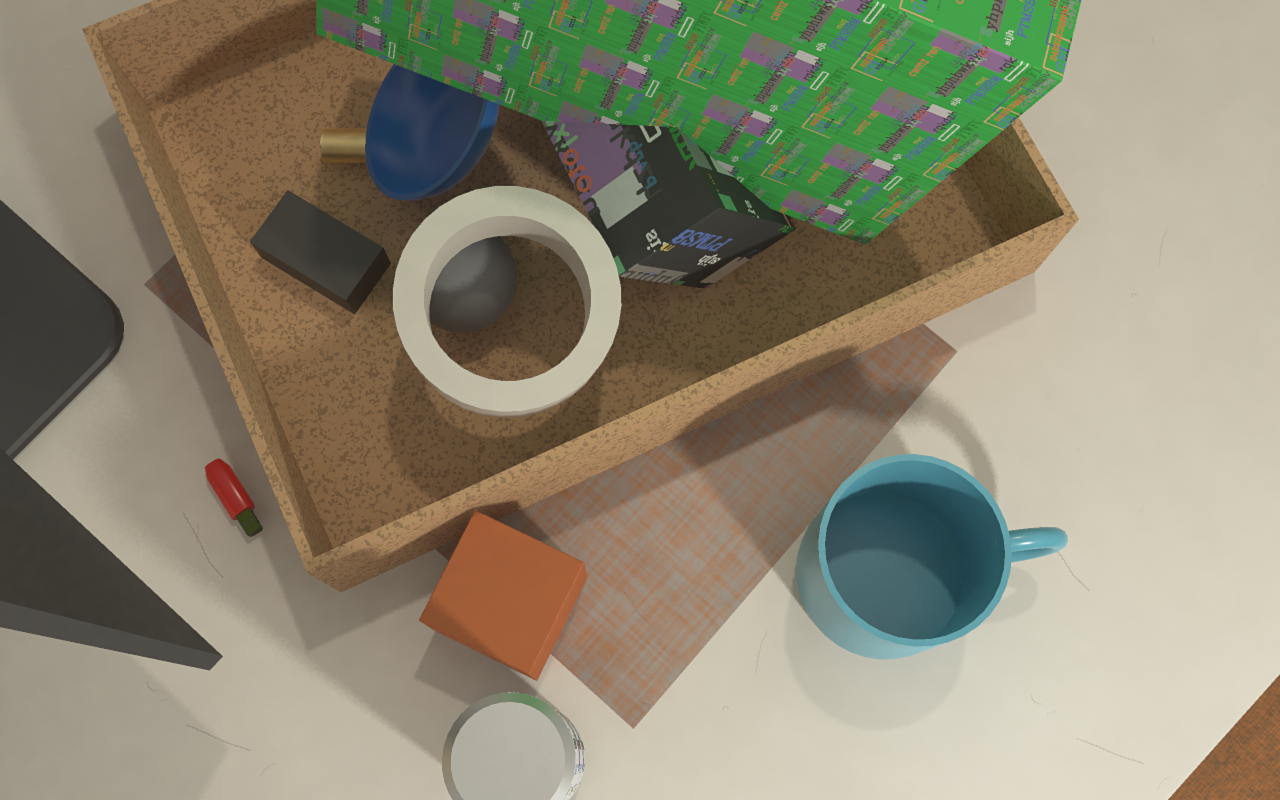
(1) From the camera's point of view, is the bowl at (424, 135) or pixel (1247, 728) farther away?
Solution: Pixel (1247, 728), I'd say.
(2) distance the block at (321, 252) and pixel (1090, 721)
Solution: Roughly 45.2 centimetres.
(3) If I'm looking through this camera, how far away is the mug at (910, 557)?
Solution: Roughly 69.2 centimetres from the viewpoint.
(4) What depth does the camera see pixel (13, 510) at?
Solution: Pixel (13, 510) sits about 51.0 centimetres away.
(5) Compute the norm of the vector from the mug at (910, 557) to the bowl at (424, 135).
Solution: About 33.4 centimetres.
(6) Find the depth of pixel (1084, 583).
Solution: About 69.4 centimetres from the camera.
